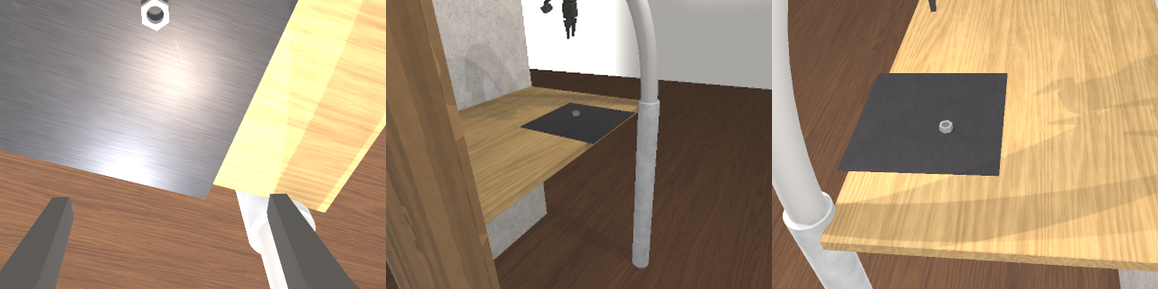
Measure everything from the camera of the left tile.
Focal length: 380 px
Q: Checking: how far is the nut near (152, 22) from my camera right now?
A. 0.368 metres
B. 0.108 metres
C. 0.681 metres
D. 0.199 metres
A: A. 0.368 metres
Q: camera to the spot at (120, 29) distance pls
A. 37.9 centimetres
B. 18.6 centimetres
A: A. 37.9 centimetres
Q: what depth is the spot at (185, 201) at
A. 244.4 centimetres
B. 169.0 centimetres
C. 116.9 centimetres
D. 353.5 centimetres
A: B. 169.0 centimetres
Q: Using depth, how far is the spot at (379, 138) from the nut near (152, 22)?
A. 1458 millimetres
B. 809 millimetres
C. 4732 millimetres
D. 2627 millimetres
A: A. 1458 millimetres
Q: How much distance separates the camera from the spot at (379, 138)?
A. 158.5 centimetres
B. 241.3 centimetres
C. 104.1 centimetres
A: A. 158.5 centimetres
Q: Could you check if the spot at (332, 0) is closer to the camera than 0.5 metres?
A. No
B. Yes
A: B. Yes
